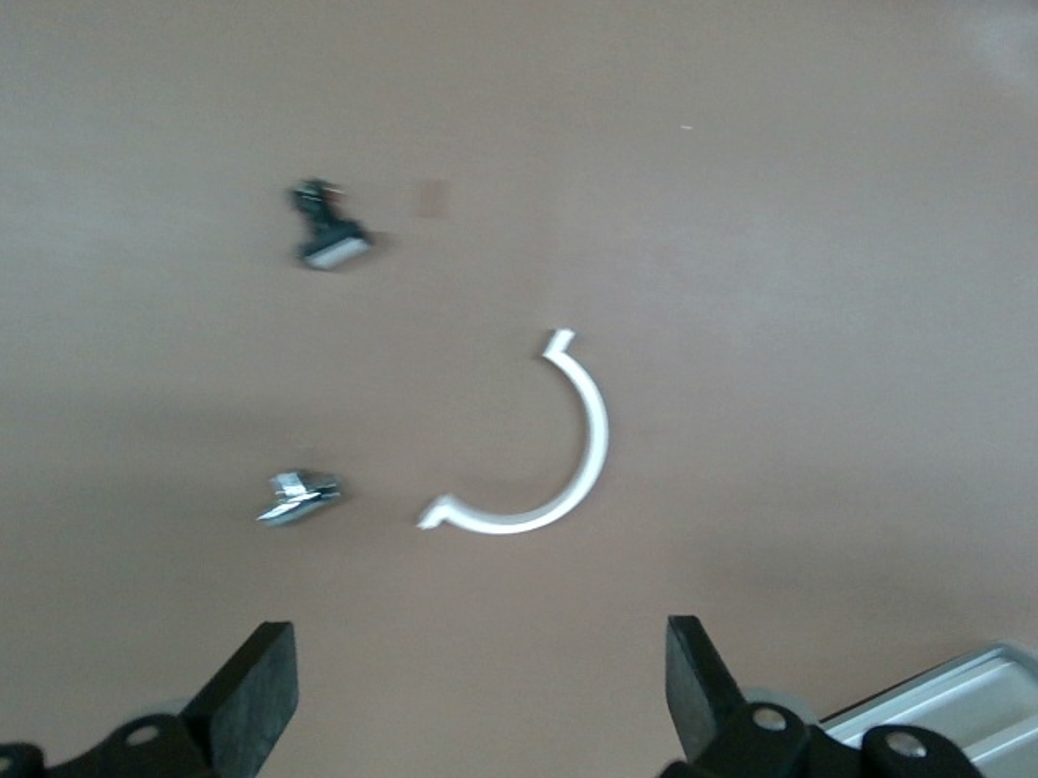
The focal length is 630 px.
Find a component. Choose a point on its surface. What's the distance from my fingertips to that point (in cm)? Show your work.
Where the fingertips would meet: pixel (484, 633), depth ≈ 16.4 cm
Component: pixel (341, 239), depth ≈ 46.8 cm
Ahead = object depth - fingertip depth = 46.8 - 16.4 = 30.4 cm
Right of the fingertips ≈ -12.6 cm
Down from the fingertips ≈ -18.0 cm
Distance = sqrt(ahead^2 + right^2 + down^2) = sqrt(30.4^2 + (-12.6)^2 + (-18.0)^2) = 37.5 cm
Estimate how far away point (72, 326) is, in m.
0.486
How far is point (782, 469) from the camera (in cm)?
54.3
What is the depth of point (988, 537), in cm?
56.5
